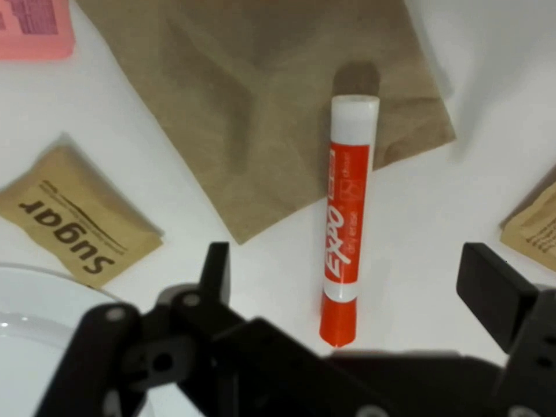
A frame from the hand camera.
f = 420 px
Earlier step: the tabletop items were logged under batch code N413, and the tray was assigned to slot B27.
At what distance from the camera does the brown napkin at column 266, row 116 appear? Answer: 0.175 m
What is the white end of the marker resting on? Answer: The brown napkin
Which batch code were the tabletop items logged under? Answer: The tabletop items were logged under batch code N413.
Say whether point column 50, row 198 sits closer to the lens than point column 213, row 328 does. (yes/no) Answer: no
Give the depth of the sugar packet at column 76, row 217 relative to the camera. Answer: 0.185 m
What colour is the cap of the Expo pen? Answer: Red-orange
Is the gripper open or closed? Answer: The gripper is open.
